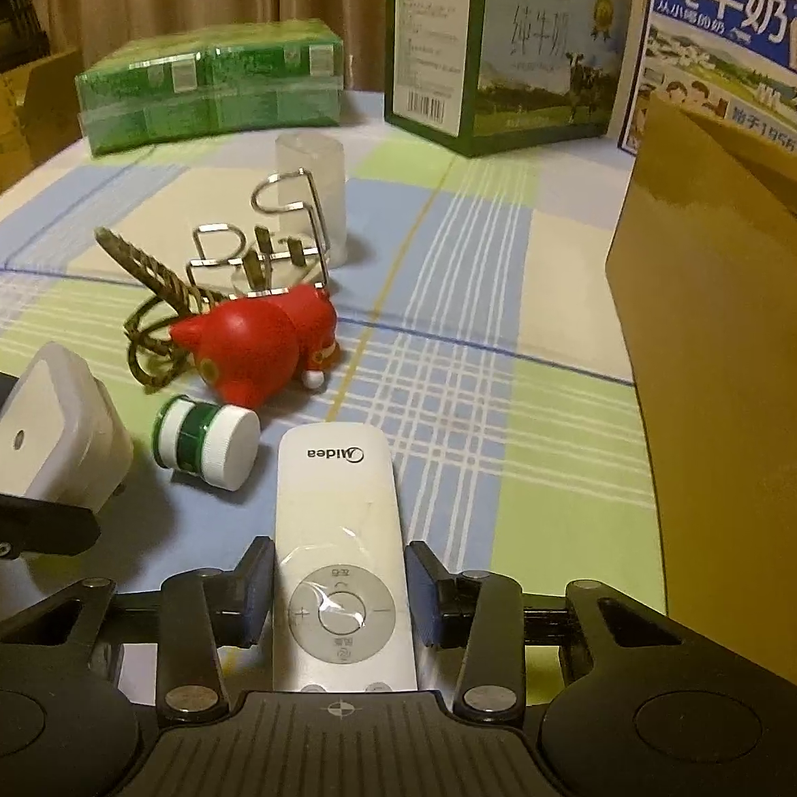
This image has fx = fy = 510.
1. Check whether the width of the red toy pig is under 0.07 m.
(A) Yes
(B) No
A
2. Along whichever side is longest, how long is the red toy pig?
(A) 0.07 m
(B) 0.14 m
A
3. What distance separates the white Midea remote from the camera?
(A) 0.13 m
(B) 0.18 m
A
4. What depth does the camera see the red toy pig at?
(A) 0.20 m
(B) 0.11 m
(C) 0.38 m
A
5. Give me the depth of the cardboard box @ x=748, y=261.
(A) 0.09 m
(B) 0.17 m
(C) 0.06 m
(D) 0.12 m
D
